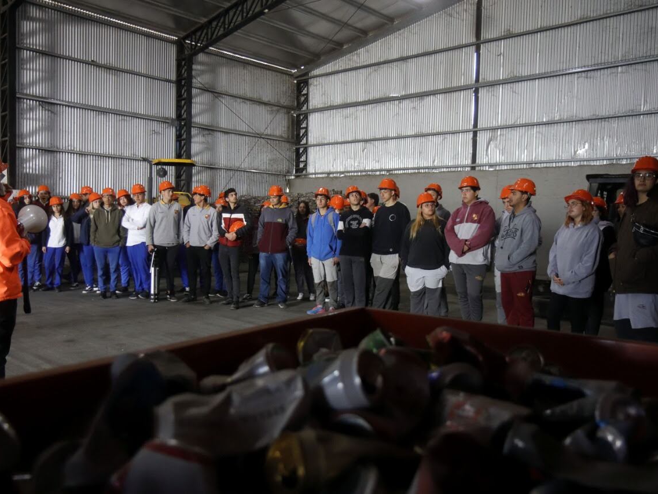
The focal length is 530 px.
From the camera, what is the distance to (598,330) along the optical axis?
16.7ft

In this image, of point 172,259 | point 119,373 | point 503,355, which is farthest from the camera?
point 172,259

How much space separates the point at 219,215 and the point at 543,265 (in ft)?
26.3

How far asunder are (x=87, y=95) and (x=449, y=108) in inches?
410

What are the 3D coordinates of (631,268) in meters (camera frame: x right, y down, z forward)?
(2.09, 0.15, 3.71)

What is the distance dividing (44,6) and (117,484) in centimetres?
1579

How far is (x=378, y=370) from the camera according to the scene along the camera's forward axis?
121cm

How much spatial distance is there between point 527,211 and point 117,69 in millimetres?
13573

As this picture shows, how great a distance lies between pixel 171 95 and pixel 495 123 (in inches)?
389

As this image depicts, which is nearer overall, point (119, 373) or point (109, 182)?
point (119, 373)

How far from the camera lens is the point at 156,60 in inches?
633

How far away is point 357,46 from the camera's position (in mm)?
17725

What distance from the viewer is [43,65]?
13529 millimetres

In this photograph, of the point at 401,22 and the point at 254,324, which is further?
the point at 401,22

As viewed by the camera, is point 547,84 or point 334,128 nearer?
point 547,84

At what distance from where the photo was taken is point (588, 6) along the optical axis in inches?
518

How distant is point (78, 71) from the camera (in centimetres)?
1430

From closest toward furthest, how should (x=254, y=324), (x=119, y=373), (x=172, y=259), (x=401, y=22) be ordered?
1. (x=119, y=373)
2. (x=254, y=324)
3. (x=172, y=259)
4. (x=401, y=22)

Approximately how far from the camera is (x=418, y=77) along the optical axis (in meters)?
16.4

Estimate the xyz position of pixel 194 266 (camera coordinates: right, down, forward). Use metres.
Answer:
(-2.21, 0.32, 8.59)

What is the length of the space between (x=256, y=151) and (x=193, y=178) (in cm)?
283

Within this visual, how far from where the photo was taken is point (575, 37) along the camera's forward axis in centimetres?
1342

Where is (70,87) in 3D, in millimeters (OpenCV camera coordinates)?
(-7027, -4338, 14105)
